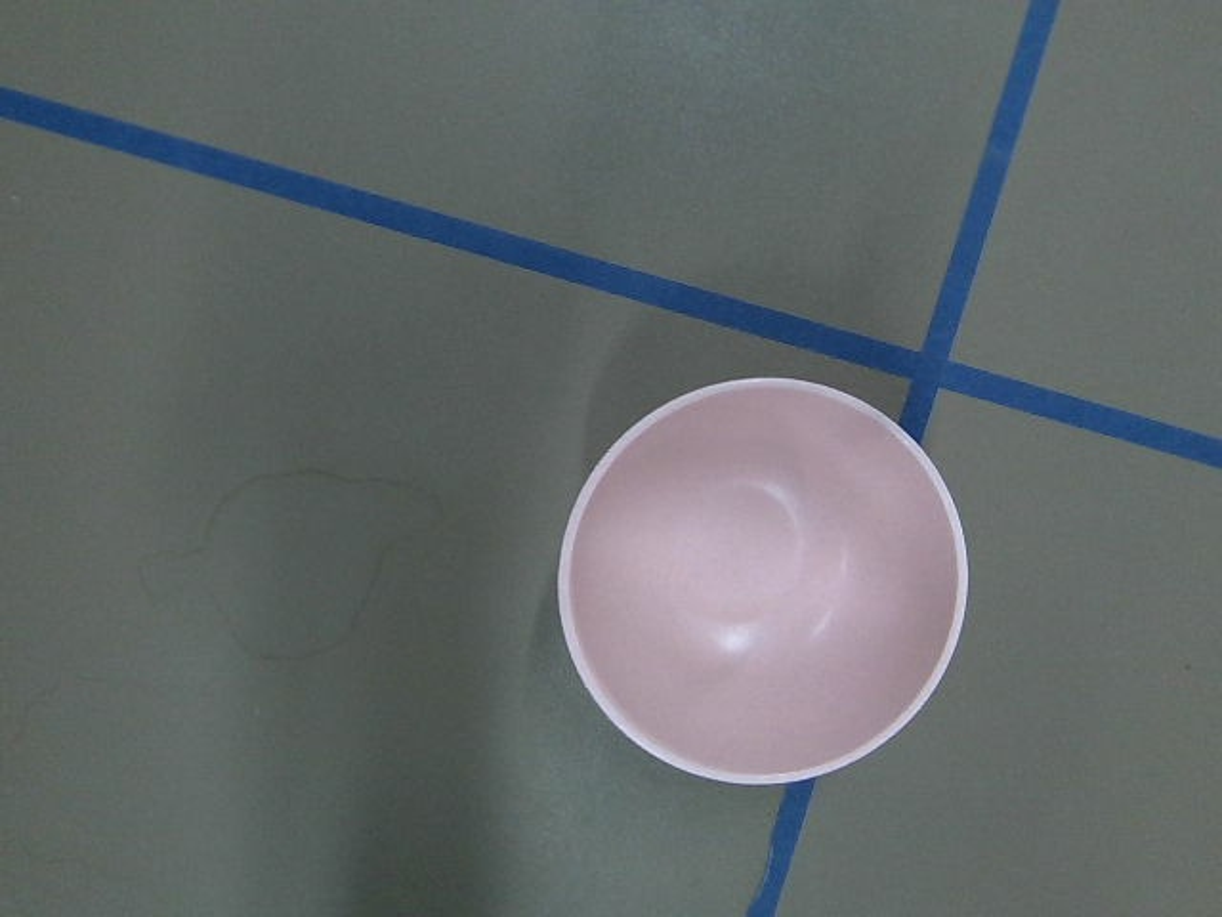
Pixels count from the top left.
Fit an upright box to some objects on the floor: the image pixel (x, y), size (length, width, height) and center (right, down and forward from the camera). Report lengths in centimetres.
- pink bowl: [762, 579], [12.1, 12.0, 5.6], [4.6, 3.6, 29.5] cm

